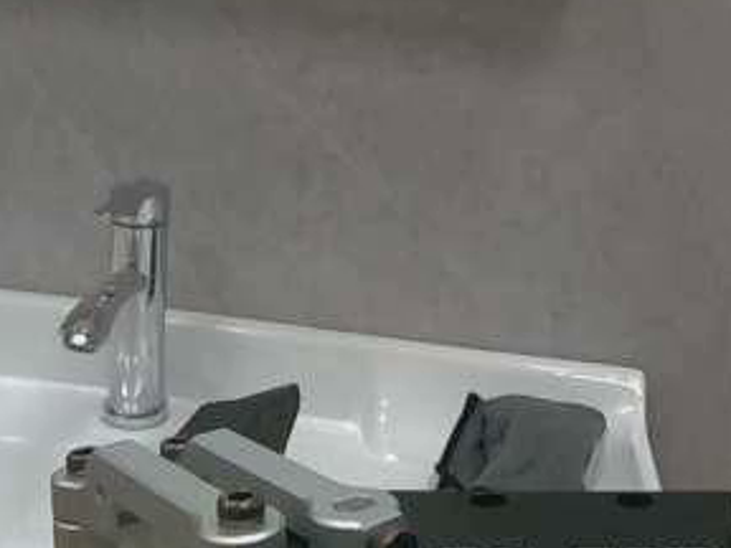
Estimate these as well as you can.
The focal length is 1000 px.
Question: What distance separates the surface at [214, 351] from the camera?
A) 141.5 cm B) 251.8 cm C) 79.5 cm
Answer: C

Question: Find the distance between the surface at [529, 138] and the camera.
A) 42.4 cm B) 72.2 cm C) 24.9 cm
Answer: B

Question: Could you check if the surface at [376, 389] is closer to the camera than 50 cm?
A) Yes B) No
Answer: B

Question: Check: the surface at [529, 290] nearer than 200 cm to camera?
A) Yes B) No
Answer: A

